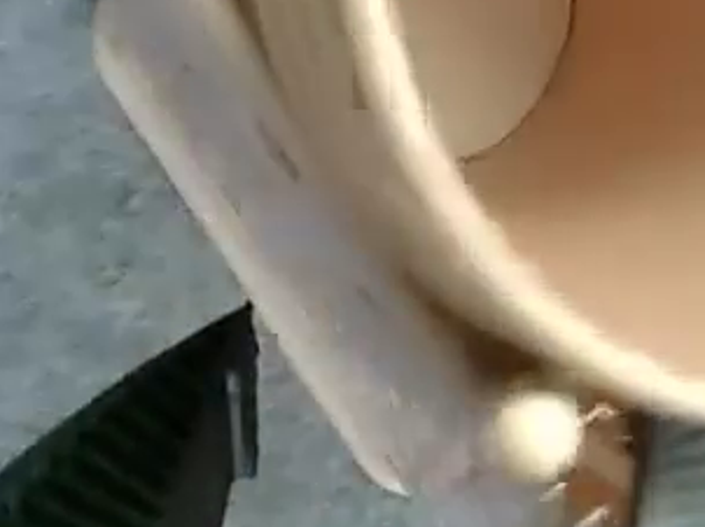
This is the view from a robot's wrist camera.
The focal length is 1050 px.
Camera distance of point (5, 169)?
22.5 centimeters
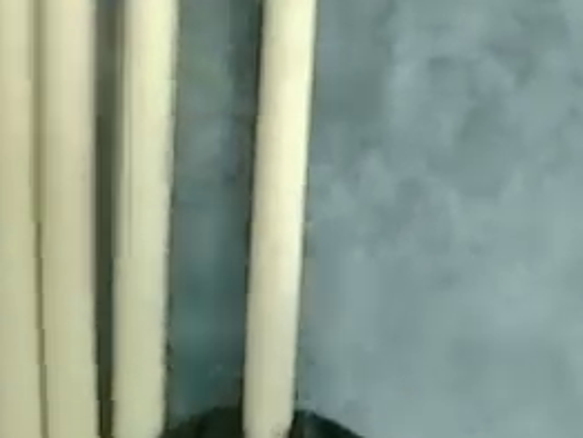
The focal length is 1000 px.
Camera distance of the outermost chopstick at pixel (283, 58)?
11.2 centimeters
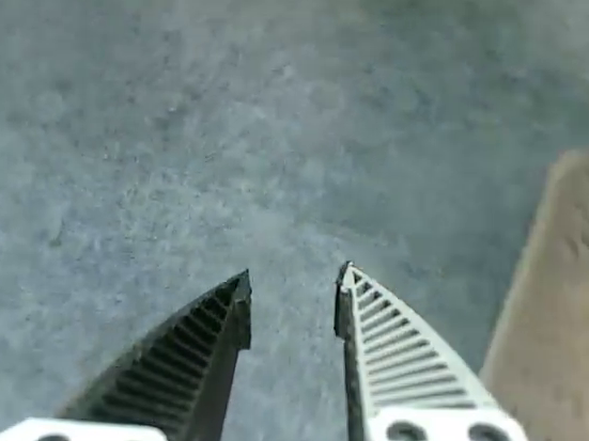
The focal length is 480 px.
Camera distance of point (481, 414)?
8.0 centimeters
